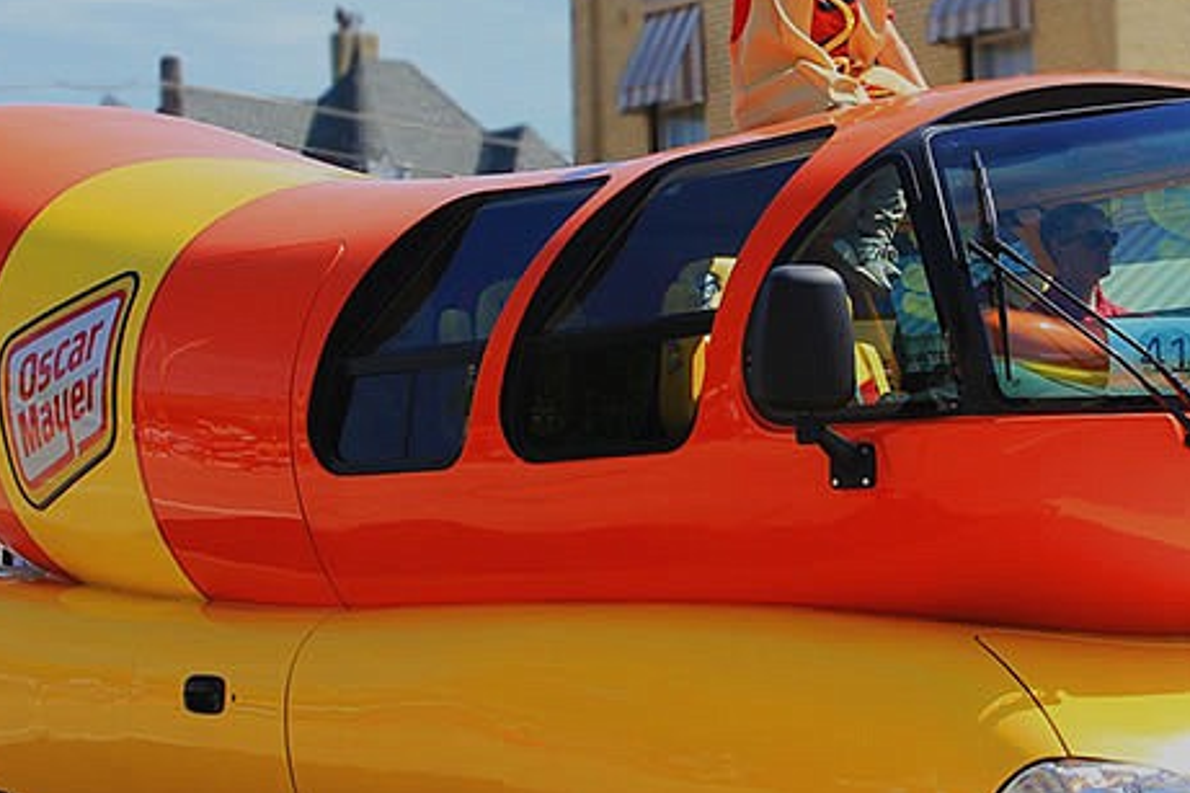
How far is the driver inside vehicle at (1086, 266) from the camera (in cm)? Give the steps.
Endpoints: (1096, 205), (1097, 314)
Real size ≈ 22.9 cm
Size in the image = sqrt((1097 - 1096)^2 + (314 - 205)^2) = 109 px
Focal length ≈ 2180 px
Distance = focal length * real size / size in the image = 2180 * 22.9 / 109 = 458.0 cm
